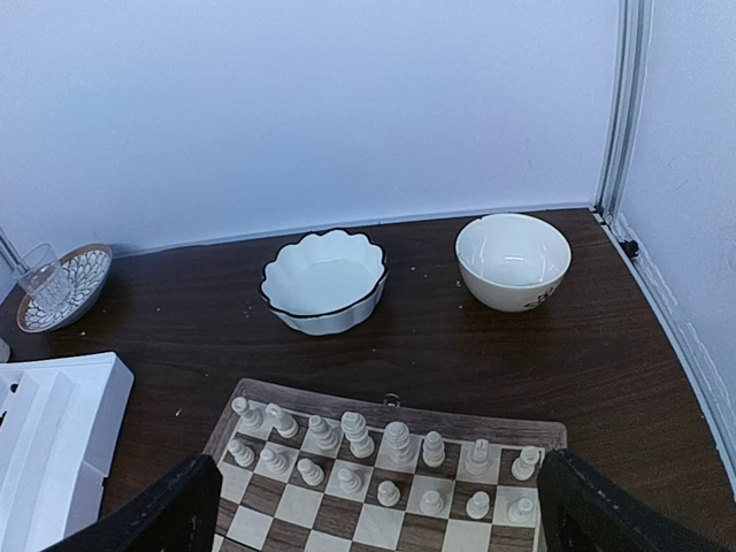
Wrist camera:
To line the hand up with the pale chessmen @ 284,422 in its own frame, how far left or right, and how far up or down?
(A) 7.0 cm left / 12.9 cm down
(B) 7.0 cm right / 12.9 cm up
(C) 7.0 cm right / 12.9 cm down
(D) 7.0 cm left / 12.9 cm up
A
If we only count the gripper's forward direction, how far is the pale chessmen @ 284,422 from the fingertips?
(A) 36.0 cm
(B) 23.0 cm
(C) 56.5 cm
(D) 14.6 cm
D
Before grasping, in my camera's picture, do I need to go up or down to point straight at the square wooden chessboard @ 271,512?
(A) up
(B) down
B
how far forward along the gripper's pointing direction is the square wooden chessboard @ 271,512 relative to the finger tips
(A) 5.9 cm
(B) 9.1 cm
B
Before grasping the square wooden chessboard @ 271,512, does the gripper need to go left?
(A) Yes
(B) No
A
